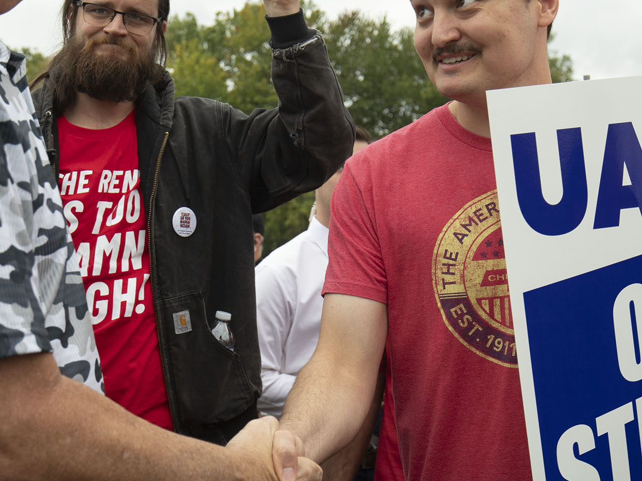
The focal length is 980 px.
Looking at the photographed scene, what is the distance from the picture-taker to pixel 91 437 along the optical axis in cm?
153

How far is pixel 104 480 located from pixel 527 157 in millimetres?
1088

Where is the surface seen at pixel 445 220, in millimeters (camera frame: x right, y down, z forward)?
(291, -49, 2317)

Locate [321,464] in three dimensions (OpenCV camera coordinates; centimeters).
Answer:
(0, 52, 230)

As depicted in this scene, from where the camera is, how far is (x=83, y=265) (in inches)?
121

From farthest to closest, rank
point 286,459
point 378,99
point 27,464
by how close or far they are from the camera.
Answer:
point 378,99, point 286,459, point 27,464

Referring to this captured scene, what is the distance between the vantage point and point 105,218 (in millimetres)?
3116

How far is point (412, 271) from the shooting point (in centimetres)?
231

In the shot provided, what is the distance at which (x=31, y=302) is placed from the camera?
1496mm

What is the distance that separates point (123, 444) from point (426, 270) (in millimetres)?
952

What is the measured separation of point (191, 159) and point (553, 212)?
4.98ft

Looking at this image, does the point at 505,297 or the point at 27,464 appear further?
the point at 505,297

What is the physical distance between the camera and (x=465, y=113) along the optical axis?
7.98 ft

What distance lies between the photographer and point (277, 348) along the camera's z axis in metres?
4.65

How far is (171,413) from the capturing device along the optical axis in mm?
3063

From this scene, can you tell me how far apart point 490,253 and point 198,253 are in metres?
1.19

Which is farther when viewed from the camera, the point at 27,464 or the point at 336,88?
the point at 336,88

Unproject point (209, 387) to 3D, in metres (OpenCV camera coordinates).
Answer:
(-0.35, 0.46, 3.10)

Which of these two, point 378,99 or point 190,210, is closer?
point 190,210

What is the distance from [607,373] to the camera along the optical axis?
2.08m

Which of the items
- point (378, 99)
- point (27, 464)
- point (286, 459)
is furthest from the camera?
point (378, 99)

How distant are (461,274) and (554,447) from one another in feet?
1.46

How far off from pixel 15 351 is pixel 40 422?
5.3 inches
